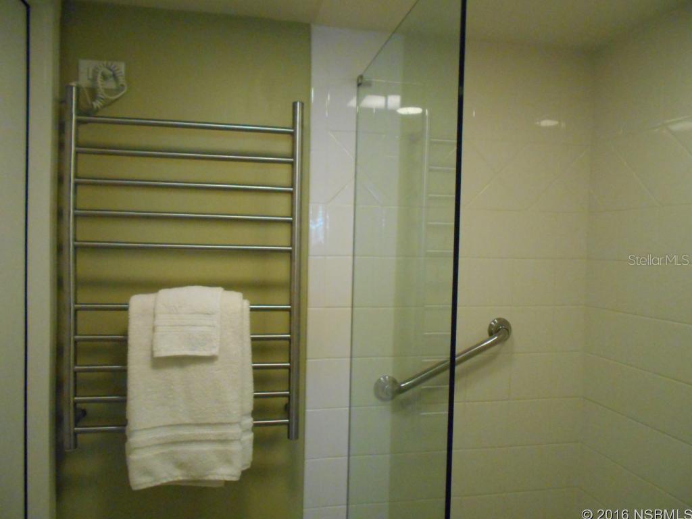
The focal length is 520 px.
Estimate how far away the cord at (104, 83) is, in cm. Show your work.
Endpoints: (95, 61), (95, 112)
True size ≈ 13.6 cm
Apparent size = 112 − 61 = 51 px
Depth = focal length × true size / apparent size = 520 × 13.6 / 51 = 138.7 cm
